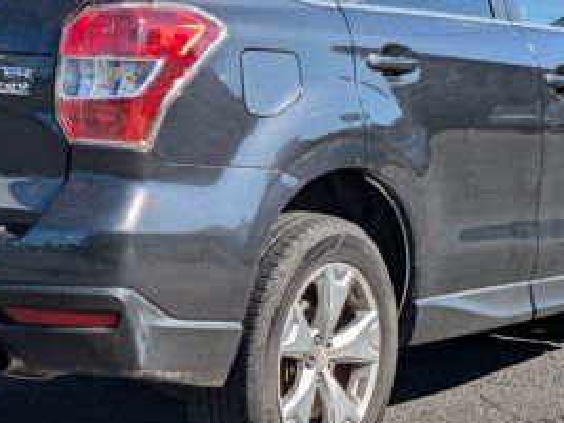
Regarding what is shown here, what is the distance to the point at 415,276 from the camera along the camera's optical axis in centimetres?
479

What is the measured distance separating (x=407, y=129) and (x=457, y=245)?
473 mm

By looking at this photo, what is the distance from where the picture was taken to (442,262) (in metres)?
4.88

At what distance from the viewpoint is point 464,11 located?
16.6 ft

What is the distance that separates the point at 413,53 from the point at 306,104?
0.58 m

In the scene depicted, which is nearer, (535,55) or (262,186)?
(262,186)

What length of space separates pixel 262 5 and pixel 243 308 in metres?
0.78

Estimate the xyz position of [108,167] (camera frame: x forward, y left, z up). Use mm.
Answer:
(3865, 408, 103)

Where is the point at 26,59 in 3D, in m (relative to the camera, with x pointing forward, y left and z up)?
(3.90, 0.61, 0.36)

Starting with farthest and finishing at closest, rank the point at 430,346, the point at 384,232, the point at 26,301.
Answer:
1. the point at 430,346
2. the point at 384,232
3. the point at 26,301

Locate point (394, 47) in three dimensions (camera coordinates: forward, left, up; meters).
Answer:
(4.64, -0.32, 0.46)

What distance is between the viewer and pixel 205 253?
3.98m

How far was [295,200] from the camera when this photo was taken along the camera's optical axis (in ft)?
14.5

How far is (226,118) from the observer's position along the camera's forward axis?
4009 millimetres

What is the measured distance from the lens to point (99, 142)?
386cm

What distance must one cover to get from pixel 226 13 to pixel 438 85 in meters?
0.93

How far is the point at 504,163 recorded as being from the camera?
5092 millimetres

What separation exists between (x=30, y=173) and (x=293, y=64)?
78 centimetres

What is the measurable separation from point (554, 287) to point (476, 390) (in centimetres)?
54

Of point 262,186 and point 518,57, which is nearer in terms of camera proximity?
point 262,186

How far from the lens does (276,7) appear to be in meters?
4.27

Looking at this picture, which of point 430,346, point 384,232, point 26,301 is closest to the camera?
point 26,301

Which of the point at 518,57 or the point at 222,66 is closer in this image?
the point at 222,66
